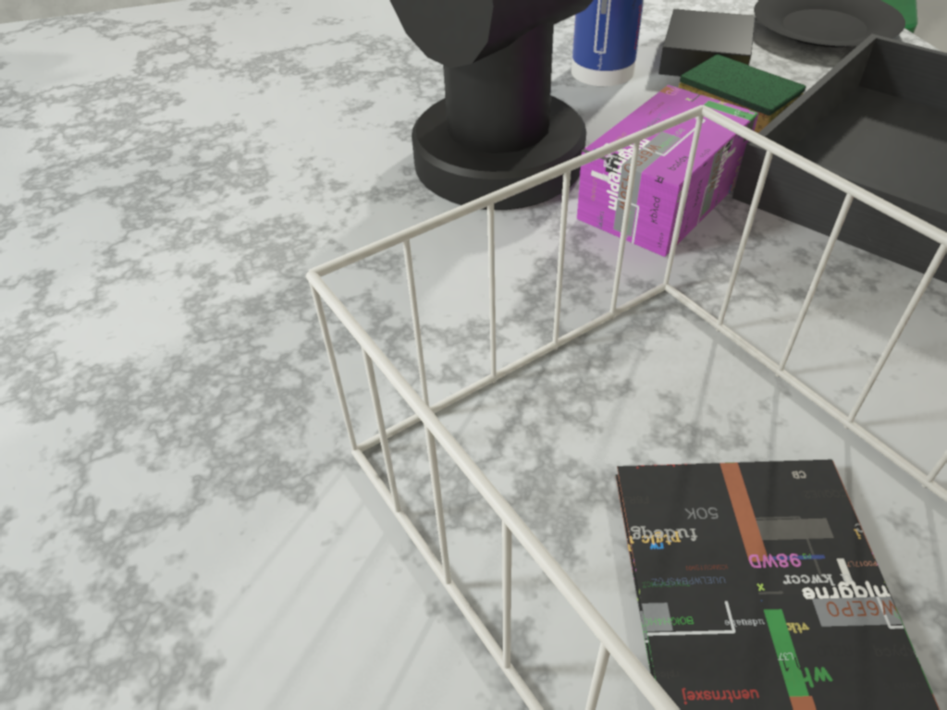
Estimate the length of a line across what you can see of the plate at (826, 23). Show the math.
Actual size ~ 14.3 cm
Endpoints: (762, 23), (904, 23)
Apparent size = 904 - 762 = 142 px
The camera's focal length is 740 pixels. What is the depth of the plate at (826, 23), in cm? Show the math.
Distance from the camera = focal length * actual size / apparent size = 740 * 14.3 / 142 = 74.5 cm
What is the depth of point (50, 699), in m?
0.33
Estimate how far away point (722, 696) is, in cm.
31.5
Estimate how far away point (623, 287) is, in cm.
51.1
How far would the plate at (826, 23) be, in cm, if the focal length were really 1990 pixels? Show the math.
Distance from the camera = focal length * actual size / apparent size = 1990 * 14.3 / 142 = 200.4 cm
